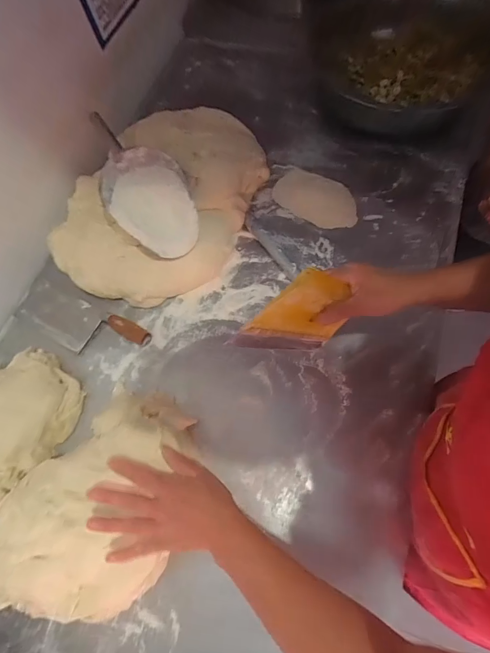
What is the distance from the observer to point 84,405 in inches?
23.39

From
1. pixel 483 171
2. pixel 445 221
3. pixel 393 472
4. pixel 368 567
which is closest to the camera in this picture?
pixel 393 472

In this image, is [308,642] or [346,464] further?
[346,464]

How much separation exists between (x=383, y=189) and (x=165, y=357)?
56.0 centimetres

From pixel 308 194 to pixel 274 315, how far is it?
1.522 feet

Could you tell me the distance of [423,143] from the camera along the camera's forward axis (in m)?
0.728

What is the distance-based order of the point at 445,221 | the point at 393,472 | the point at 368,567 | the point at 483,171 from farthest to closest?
the point at 483,171
the point at 445,221
the point at 368,567
the point at 393,472

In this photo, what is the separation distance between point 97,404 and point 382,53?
102.2cm

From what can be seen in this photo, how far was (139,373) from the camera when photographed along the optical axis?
609 millimetres

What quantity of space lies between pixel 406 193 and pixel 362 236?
0.140m

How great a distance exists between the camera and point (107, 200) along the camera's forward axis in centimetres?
62.2

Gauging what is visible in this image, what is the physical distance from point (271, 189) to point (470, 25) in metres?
0.618

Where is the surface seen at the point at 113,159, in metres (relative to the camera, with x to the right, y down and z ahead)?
(-0.230, -0.294, 0.613)

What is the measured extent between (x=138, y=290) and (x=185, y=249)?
0.117m

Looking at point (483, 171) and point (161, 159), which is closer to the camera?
point (161, 159)

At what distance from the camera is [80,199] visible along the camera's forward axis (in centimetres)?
70.7

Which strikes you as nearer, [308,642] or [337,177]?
[308,642]

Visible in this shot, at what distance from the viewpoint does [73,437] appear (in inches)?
22.92

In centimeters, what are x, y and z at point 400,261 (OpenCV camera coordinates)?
(30.2, -12.5, 64.6)

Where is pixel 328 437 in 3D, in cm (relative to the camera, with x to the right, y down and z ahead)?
(13.6, 18.0, 53.9)

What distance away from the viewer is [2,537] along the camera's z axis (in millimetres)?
413

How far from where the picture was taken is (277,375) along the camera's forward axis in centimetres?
57.9

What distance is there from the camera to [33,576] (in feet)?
1.352
